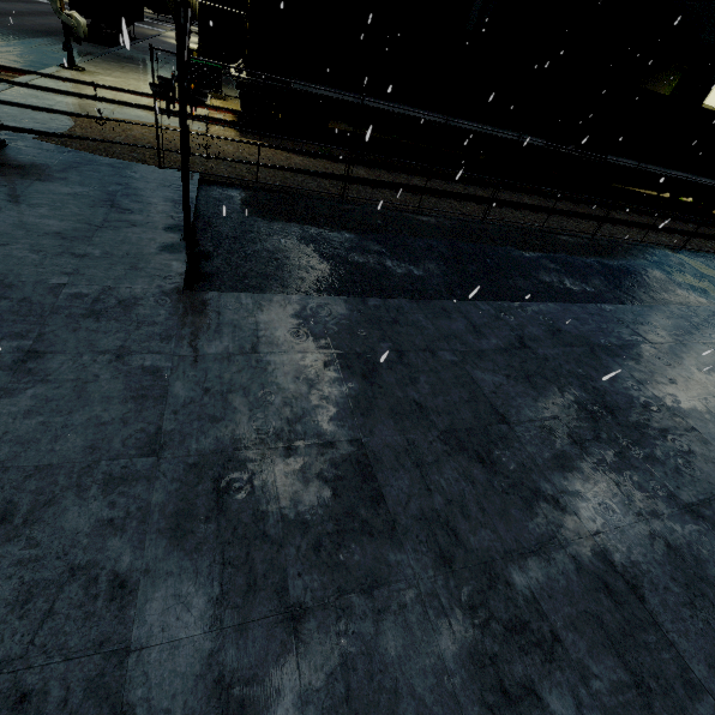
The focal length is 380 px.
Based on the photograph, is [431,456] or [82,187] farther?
[82,187]

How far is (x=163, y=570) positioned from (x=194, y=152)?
31.0ft

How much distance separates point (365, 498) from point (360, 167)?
1121cm

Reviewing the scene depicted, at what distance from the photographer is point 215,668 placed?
7.11 ft

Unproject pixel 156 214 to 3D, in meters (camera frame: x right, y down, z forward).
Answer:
(-3.36, -2.40, 6.26)

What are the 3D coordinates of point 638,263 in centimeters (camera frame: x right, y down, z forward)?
(819, -277, 1133)

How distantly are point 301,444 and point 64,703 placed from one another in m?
2.03

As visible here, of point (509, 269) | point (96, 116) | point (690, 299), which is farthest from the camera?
point (690, 299)

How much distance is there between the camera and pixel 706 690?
272 centimetres

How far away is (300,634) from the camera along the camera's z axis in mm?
2387

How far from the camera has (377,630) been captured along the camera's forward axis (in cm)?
250

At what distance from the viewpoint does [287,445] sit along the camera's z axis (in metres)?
3.40

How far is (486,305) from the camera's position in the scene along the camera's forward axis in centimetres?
646

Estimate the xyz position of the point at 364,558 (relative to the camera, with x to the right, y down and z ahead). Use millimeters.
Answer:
(45, 1448, 2824)

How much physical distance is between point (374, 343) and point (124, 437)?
2.89 metres

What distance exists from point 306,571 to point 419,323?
144 inches

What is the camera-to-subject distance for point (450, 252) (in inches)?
338

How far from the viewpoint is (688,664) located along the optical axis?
9.26 feet

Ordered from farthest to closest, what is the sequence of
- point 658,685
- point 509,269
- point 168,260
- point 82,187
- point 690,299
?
point 690,299
point 509,269
point 82,187
point 168,260
point 658,685

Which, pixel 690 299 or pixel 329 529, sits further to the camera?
pixel 690 299

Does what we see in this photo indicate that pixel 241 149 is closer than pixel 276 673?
No

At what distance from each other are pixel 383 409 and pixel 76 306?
11.6 feet

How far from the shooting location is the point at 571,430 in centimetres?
449
